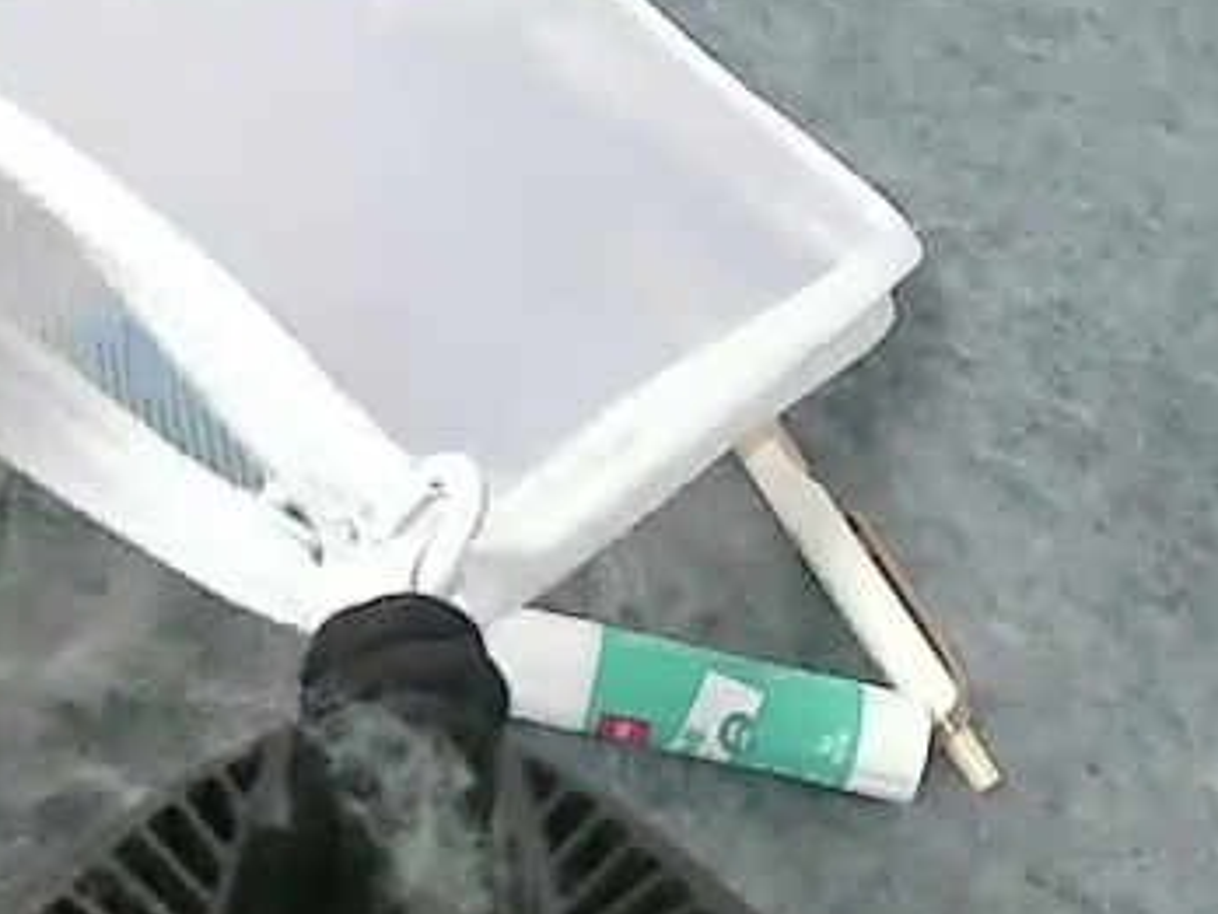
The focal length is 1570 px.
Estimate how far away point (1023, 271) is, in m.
0.35
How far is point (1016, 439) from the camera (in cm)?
33.0
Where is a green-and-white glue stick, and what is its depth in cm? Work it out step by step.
Pixel: (586, 677)
Opposite edges: (694, 755), (717, 652)
Span in pixels = sqrt((717 - 694)**2 + (755 - 652)**2) = 106 px
Actual span ~ 1.8 cm
Distance from the camera = focal length * actual span / span in pixels = 1570 * 1.8 / 106 = 26.7 cm
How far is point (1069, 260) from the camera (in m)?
0.36
